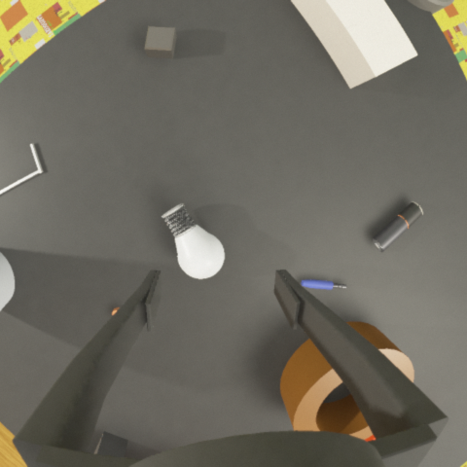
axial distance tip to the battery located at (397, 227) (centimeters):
4.8
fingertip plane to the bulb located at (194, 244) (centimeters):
3.1
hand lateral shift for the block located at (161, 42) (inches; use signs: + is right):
-1.4
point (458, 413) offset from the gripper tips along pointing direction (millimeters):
51
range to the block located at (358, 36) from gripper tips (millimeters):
184
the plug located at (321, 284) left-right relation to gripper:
right
